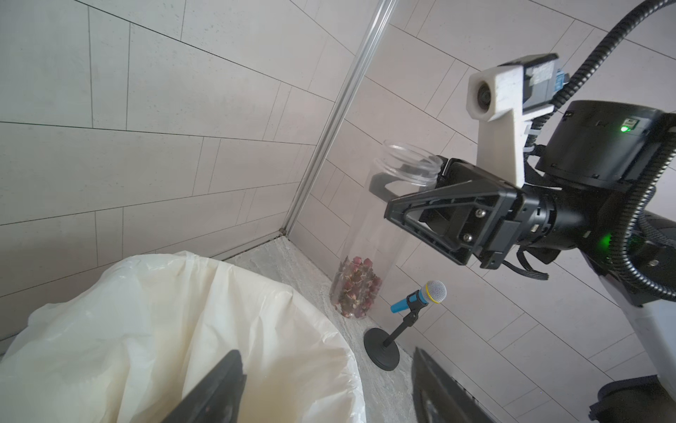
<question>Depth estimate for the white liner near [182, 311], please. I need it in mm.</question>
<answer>Depth: 276 mm.</answer>
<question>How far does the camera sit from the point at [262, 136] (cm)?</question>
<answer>That's 55.1 cm.</answer>
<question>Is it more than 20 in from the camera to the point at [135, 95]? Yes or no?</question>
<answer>No</answer>
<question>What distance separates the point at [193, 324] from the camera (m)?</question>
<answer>It's roughly 0.291 m from the lens.</answer>
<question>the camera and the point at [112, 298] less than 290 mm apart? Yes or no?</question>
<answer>Yes</answer>
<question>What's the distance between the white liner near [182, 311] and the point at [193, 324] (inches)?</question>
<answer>They're about 1.0 in apart.</answer>
